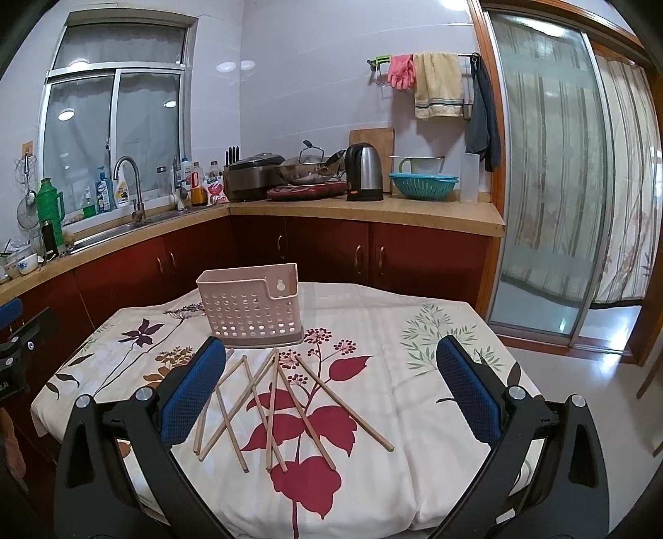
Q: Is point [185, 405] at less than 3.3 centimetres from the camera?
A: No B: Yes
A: A
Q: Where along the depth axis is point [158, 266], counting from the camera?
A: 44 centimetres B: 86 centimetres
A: B
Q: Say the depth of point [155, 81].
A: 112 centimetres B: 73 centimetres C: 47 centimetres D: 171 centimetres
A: A
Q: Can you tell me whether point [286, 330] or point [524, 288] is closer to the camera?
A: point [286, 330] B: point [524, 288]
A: A
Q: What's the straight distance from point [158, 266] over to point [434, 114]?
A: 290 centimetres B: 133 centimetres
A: B
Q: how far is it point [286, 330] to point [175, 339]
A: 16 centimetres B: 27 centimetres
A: B
